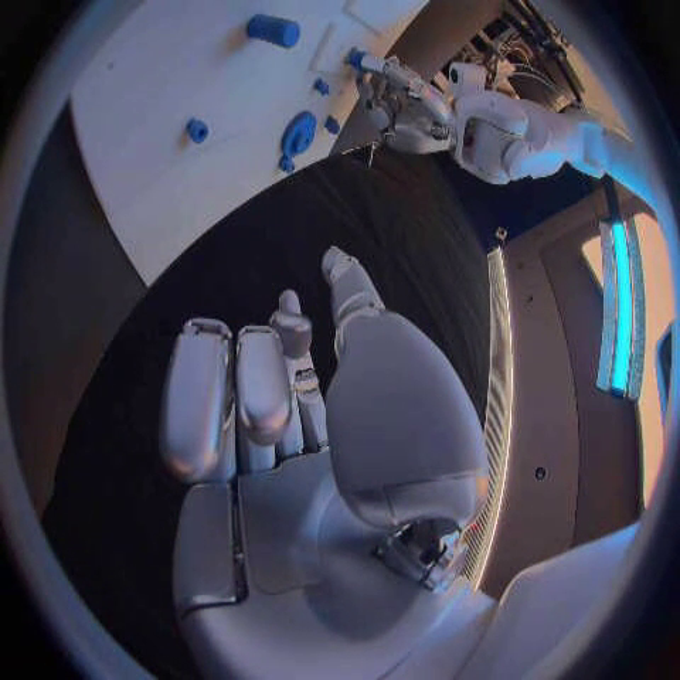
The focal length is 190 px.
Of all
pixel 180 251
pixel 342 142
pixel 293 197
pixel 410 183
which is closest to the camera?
pixel 180 251

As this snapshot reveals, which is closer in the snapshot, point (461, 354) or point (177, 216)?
point (177, 216)

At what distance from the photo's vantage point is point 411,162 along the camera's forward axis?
146.2 centimetres

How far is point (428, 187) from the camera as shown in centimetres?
146.6

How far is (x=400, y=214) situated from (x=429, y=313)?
0.542 meters

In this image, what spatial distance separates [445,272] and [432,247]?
169mm

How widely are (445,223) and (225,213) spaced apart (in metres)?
1.816

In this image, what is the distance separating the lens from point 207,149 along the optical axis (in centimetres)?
11.6

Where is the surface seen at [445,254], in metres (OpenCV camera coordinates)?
(0.841, -0.520, 1.251)

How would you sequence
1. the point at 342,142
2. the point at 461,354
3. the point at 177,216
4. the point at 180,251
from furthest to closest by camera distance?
the point at 461,354 → the point at 342,142 → the point at 180,251 → the point at 177,216

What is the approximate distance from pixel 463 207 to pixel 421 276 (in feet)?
6.269

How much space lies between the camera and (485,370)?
1.183 metres

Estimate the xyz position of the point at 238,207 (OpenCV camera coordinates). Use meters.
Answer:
(-0.139, -0.153, 0.231)

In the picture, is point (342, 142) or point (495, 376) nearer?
point (342, 142)

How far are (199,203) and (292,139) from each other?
0.137 meters

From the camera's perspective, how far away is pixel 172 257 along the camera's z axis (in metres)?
0.168

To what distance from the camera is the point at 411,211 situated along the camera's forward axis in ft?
3.785

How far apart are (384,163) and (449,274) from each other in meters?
0.820

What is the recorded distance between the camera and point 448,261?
124.7 centimetres

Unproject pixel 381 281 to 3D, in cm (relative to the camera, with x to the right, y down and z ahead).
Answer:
(21.7, -21.7, 85.0)

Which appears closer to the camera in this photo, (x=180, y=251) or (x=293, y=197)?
(x=180, y=251)

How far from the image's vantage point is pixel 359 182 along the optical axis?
0.952 meters

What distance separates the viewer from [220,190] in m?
0.173
